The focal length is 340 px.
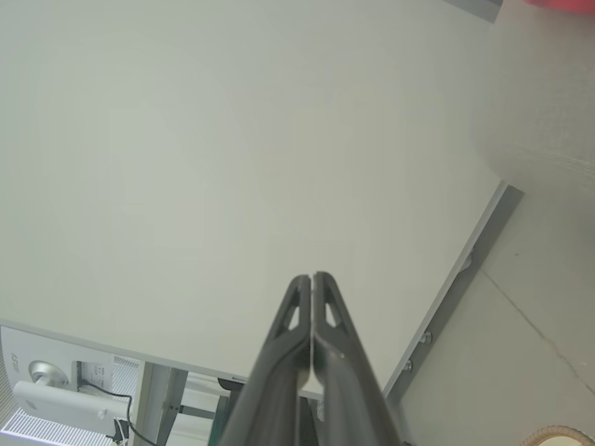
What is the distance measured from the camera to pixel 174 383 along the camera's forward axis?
3.485 feet

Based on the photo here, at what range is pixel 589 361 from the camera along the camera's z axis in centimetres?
46.3

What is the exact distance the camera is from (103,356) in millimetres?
1035

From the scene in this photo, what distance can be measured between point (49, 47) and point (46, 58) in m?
0.021

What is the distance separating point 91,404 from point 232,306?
2.063 ft

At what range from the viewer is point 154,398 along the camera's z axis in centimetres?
97.2

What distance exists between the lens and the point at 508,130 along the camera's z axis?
29.3 centimetres

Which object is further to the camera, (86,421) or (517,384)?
(86,421)

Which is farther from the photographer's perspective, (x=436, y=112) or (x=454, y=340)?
(x=454, y=340)

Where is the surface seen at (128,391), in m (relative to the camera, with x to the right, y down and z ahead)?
(-0.538, 0.538, 1.091)

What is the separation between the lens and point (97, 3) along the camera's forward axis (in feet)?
1.881

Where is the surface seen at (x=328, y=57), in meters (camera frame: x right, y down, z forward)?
(0.055, -0.299, 0.615)

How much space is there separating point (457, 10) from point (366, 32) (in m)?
0.162

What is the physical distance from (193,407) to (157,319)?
83.0cm

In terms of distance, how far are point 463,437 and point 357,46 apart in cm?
79.1

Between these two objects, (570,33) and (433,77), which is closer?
(570,33)

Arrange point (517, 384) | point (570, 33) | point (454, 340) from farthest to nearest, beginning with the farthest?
point (454, 340), point (517, 384), point (570, 33)

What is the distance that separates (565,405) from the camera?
1.579 feet

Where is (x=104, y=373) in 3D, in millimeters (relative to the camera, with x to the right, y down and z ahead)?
(-599, 465, 1062)

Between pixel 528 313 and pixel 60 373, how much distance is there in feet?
4.218

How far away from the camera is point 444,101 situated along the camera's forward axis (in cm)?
64.1

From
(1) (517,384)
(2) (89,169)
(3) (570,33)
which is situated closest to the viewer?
(3) (570,33)

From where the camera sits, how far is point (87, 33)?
0.589 m
